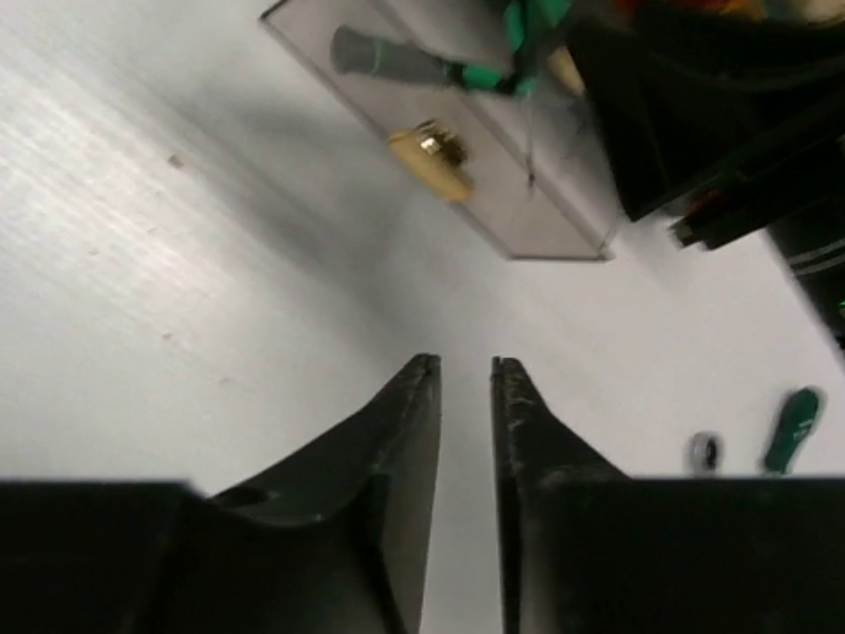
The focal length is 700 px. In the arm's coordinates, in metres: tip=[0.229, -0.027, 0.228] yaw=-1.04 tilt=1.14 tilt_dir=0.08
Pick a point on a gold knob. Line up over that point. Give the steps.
Gold knob: at (429, 149)
Where the gripper would land: (144, 357)
Gap right in the picture ≈ 0.065 m
Gap up in the picture ≈ 0.080 m
Picture right, in the arm's axes = (cos(yaw), sin(yaw)) = (cos(-1.04), sin(-1.04)) = (0.506, -0.862)
Picture up, in the arm's axes = (-sin(yaw), cos(yaw)) = (0.862, 0.506)
Move = gap right * picture right + gap up * picture up = 0.065 * (0.506, -0.862) + 0.080 * (0.862, 0.506) = (0.102, -0.016) m
New position = tip + move = (0.229, -0.027) + (0.102, -0.016) = (0.331, -0.043) m
Distance to move = sqrt(0.102^2 + (-0.016)^2) = 0.103 m
Lined up already (within 0.02 m)? 0.103 >= 0.02, so no
